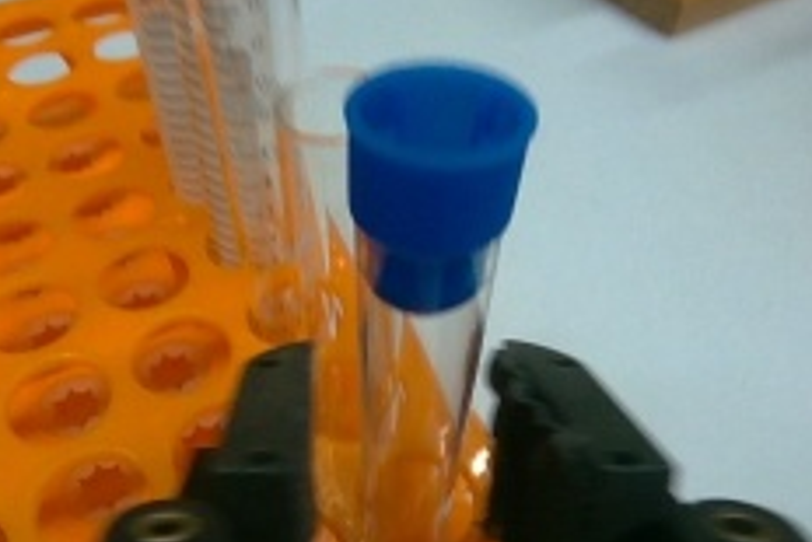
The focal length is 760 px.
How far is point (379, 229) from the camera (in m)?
0.062
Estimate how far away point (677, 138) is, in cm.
25.3
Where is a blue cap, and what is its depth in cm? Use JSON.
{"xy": [442, 120], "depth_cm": 6.0}
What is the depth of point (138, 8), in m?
0.135
